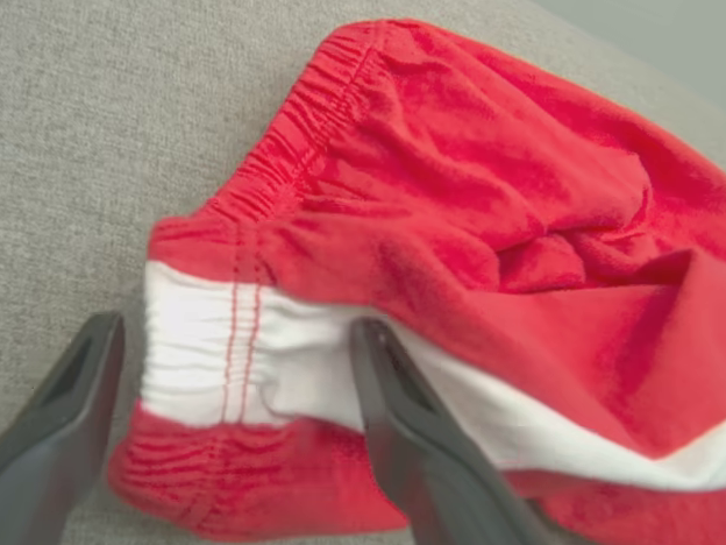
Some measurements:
How far does the camera sit from the spot at pixel 411,125?
(a) 7in
(b) 11in
Answer: (a) 7in
Tell me how far into the scene the spot at pixel 292,49 sits, measured from the camera.
(a) 5in
(b) 15in
(c) 8in
Answer: (c) 8in
What's the distance from my viewpoint to the spot at pixel 363,35?
(a) 7in
(b) 12in
Answer: (a) 7in
Going by depth from the camera, is the spot at pixel 239,188 the nearer one relative to the spot at pixel 453,25?
(a) No
(b) Yes
Answer: (b) Yes
Estimate the distance between the camera and the spot at pixel 86,149.
(a) 3in
(b) 6in
Answer: (b) 6in
How far from the camera would you say the spot at pixel 248,98 is?
(a) 2in
(b) 3in
(c) 7in
Answer: (c) 7in
how far the spot at pixel 411,125 from the spot at pixel 239,188
Roughly is fine.
Answer: 2in
